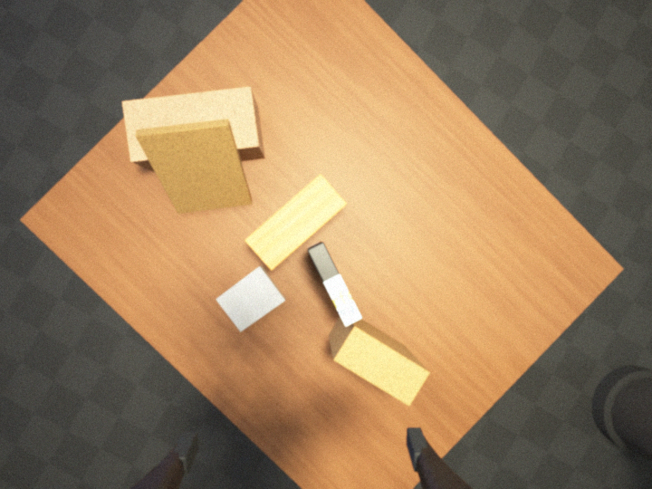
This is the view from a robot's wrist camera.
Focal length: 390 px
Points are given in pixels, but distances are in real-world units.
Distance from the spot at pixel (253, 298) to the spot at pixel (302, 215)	10.5 cm
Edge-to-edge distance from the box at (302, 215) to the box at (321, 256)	0.7 cm
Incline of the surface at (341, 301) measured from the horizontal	0°
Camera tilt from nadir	3°
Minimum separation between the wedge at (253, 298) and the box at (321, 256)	4.4 cm
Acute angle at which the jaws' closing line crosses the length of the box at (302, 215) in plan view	40°
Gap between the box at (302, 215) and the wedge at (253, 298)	1.0 cm
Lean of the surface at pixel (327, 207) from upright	90°
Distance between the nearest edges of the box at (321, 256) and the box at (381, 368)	0.5 cm
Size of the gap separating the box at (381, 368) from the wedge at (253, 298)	5.9 cm
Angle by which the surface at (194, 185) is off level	54°
